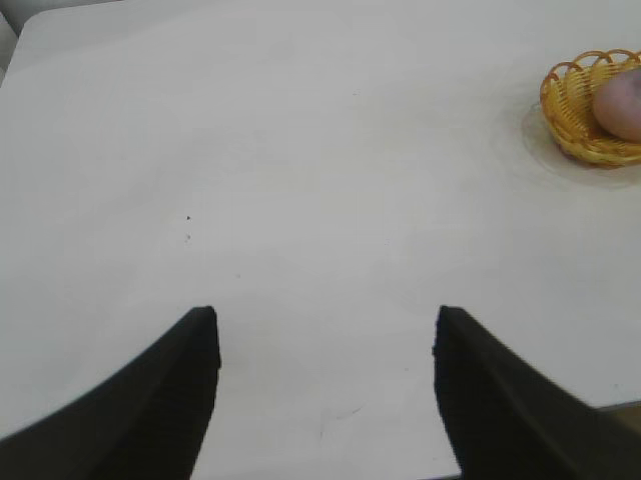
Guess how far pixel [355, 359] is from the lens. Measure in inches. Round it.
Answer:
14 in
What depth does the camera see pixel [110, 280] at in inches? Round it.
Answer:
16 in
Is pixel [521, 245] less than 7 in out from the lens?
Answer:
no
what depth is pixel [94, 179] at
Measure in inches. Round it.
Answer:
18 in
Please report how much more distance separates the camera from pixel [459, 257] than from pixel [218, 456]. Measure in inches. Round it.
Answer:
3 in
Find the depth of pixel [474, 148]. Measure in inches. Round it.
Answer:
18 in
